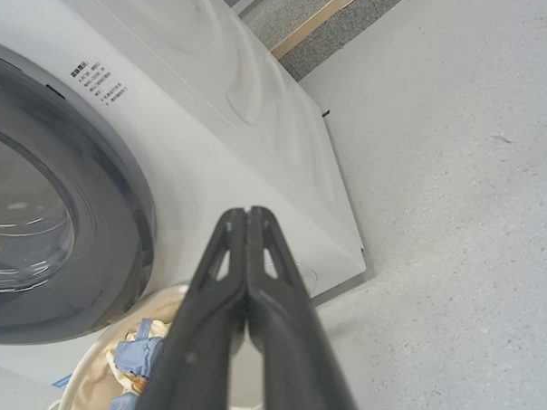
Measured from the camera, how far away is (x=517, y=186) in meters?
0.596

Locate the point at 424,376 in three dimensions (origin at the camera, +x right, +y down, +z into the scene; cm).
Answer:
(17.2, 19.6, 54.5)

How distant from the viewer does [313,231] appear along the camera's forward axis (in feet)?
1.885

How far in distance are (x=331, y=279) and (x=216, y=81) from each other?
1.044 ft

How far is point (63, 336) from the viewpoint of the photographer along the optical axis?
62.7 centimetres

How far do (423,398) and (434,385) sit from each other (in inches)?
0.76

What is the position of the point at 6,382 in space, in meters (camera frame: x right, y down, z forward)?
(-0.793, 0.528, 1.327)

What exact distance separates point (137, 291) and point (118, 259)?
0.218 ft

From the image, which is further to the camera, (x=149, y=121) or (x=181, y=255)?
(x=181, y=255)

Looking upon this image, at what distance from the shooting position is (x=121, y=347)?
0.552 metres

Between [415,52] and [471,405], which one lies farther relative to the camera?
[415,52]

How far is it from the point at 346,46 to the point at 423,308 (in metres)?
0.697

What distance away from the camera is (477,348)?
20.62 inches

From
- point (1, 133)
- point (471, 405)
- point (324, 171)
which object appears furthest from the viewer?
point (324, 171)

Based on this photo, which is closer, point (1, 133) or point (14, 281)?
point (1, 133)

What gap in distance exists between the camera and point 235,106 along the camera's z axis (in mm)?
539

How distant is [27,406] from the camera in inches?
45.98

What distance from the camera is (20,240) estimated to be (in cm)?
57.7

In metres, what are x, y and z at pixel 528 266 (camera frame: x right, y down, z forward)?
(0.292, 0.070, 0.534)

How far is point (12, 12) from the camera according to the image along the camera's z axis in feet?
1.152

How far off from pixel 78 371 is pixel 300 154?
0.447 meters

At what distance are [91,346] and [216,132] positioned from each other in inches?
15.84

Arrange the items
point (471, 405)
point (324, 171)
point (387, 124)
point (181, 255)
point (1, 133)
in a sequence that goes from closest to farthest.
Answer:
1. point (1, 133)
2. point (471, 405)
3. point (181, 255)
4. point (324, 171)
5. point (387, 124)
